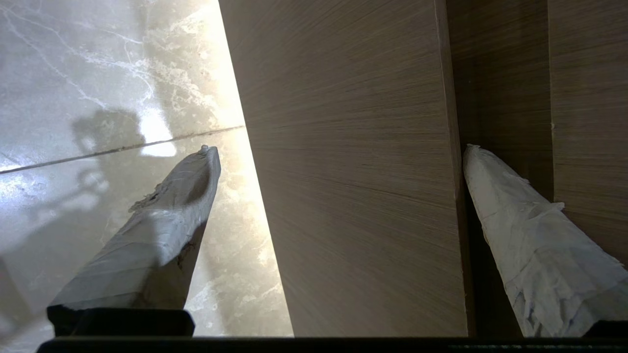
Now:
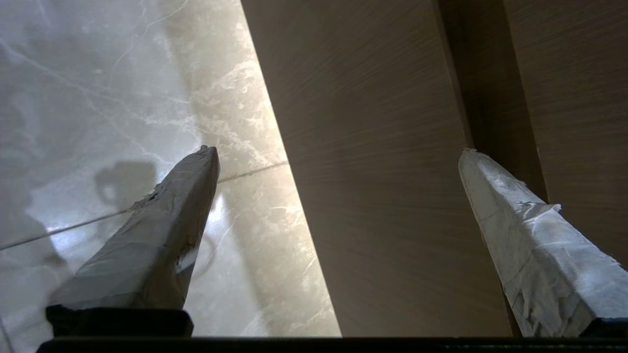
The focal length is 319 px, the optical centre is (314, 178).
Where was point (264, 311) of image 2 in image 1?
[215, 281]
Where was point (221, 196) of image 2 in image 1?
[174, 155]
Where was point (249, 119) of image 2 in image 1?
[213, 72]
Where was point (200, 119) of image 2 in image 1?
[154, 64]
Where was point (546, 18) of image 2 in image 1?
out of view
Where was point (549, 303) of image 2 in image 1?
on the gripper
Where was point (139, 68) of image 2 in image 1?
out of view
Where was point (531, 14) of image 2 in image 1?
out of view
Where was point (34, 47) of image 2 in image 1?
out of view
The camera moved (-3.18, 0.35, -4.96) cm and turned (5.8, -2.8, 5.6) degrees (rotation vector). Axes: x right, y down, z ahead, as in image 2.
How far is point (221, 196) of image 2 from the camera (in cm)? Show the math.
In image 1: (174, 155)
Lens distortion: small
Corrected for the turn = (174, 155) rotated by (-5.8, 2.8, -5.6) degrees = (192, 200)
Shift in x = 192 - 221 = -29 px
Pixels from centre = 192 - 314 = -122 px
Depth = (focal length * move right - pixels from centre * move ahead) / shift = (319 * (-3.18) - (-122) * (-4.96)) / (-29) = (-1014.42 - 605.12) / (-29) = -1619.54 / (-29) = 55.8 cm
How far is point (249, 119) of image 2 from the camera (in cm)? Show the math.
In image 1: (213, 72)
Lens distortion: small
Corrected for the turn = (213, 72) rotated by (-5.8, 2.8, -5.6) degrees = (224, 117)
Shift in x = 224 - 249 = -25 px
Pixels from centre = 224 - 314 = -90 px
Depth = (focal length * move right - pixels from centre * move ahead) / shift = (319 * (-3.18) - (-90) * (-4.96)) / (-25) = (-1014.42 - 446.4) / (-25) = -1460.82 / (-25) = 58.4 cm
